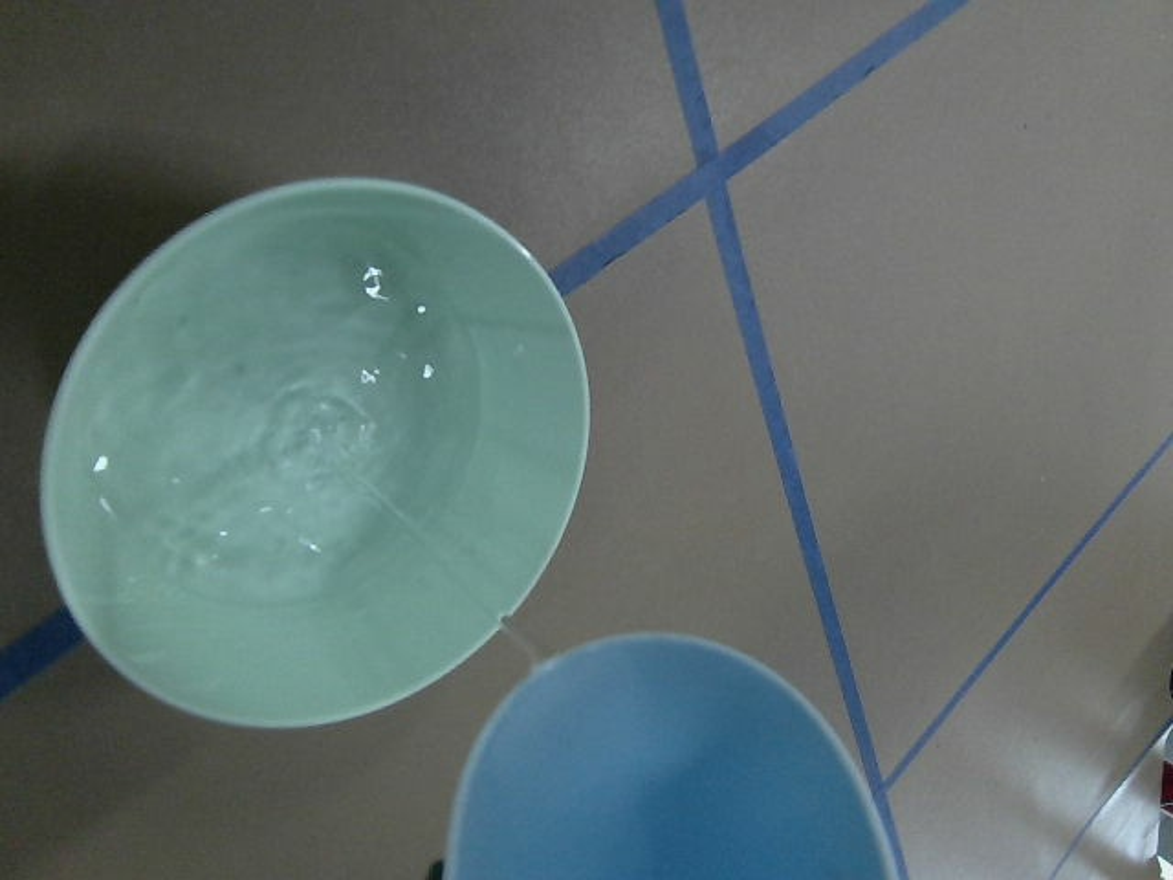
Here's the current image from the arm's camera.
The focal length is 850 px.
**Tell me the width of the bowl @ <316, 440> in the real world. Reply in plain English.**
0.120 m, roughly.

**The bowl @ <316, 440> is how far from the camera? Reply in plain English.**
Maybe 0.217 m.

